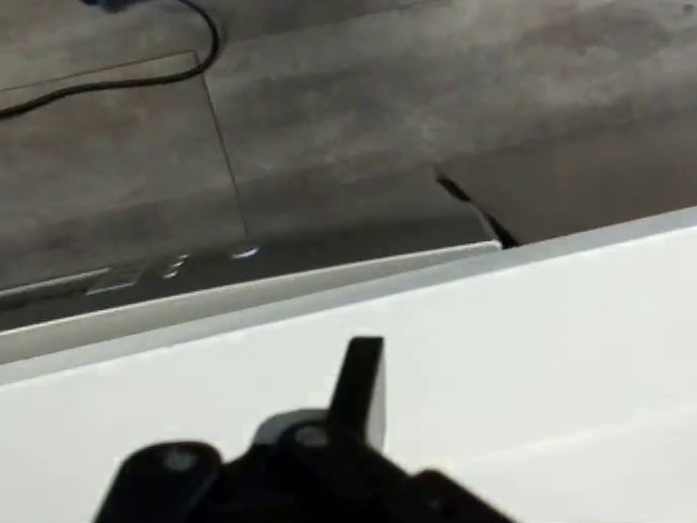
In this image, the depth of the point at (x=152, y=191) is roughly 110.0 cm.
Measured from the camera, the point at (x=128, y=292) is 42.0 cm away.
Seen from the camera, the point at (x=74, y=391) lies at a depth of 37.4 cm.
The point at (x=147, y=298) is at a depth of 40.1 cm.
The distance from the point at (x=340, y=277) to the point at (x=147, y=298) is 10.2 cm.
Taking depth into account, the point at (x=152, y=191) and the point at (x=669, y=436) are 87.2 cm apart.
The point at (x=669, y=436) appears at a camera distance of 37.3 cm.
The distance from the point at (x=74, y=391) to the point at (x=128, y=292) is 6.6 cm.
